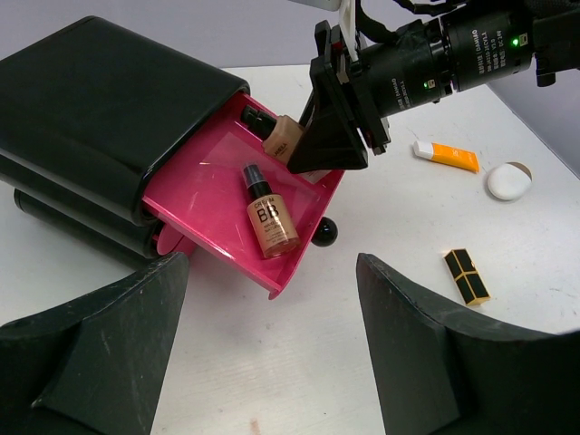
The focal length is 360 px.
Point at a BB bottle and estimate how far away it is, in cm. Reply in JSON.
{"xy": [270, 220], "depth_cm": 32.3}
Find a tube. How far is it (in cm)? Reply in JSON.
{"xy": [449, 156], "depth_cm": 60.5}
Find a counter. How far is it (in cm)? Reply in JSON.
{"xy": [408, 217], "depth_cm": 53.5}
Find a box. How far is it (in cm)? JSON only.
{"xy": [100, 100], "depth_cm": 31.5}
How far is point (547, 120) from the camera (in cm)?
75.0
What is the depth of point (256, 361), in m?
0.385
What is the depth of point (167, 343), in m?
0.128
